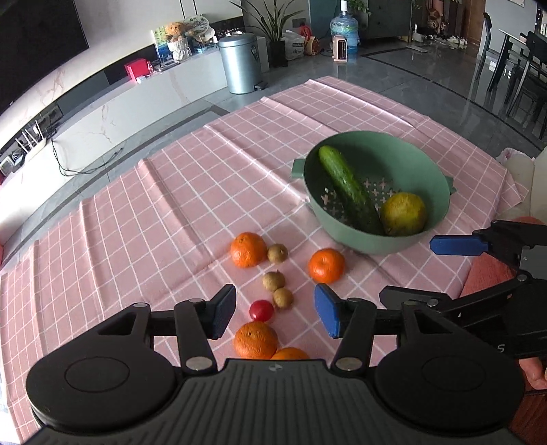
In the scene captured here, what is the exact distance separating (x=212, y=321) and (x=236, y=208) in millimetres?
303

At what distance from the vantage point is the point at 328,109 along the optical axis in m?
0.55

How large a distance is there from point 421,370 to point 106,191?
0.59m

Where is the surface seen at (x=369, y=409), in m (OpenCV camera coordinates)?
(0.021, 0.039, 0.042)

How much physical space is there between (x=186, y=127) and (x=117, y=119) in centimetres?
48.1

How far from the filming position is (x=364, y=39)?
2.08 m

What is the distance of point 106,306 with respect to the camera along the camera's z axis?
30.6 centimetres

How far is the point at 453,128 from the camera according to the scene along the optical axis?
1188 mm

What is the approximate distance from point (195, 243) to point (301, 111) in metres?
0.39

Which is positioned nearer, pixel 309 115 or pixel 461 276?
pixel 461 276

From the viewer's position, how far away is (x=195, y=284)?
320mm

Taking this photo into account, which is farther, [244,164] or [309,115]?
[309,115]

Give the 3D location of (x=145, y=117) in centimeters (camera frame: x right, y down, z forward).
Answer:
(-84.3, -72.7, 139.5)

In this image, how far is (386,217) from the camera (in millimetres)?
306

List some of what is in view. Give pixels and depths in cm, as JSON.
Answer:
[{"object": "small brown fruits", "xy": [274, 281], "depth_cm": 29.0}, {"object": "sage-green colander", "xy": [434, 178], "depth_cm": 30.2}, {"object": "yellow-green fruit", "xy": [403, 214], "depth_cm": 28.8}, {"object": "dark green cucumber", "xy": [349, 188], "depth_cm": 31.3}, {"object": "pink tablecloth", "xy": [178, 205], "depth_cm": 40.8}, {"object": "red tomato", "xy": [262, 310], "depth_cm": 27.0}]

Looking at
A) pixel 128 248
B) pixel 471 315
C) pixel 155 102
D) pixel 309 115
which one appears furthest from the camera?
pixel 155 102

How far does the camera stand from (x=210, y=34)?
1403 millimetres

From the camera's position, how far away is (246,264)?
0.31 meters
